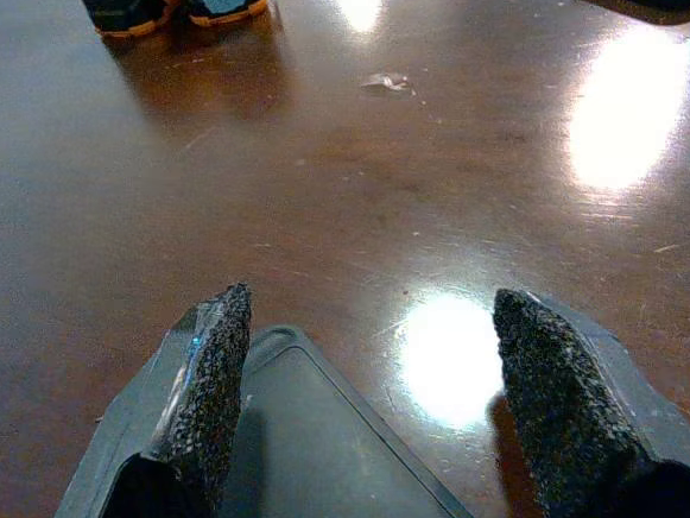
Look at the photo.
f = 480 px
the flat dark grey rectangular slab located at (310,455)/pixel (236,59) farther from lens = pixel (236,59)
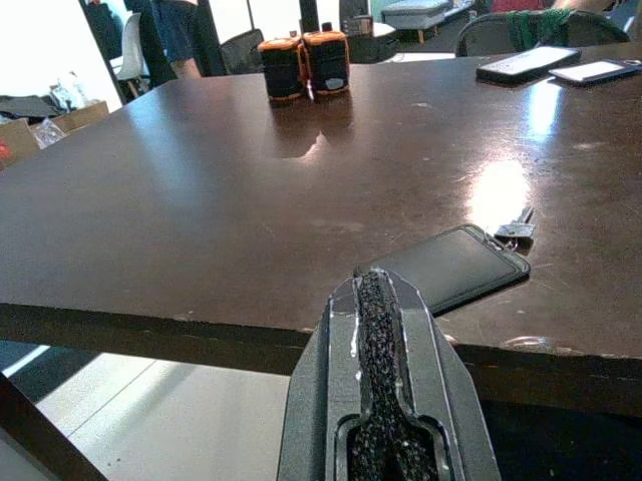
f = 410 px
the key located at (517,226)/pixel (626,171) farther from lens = pixel (626,171)
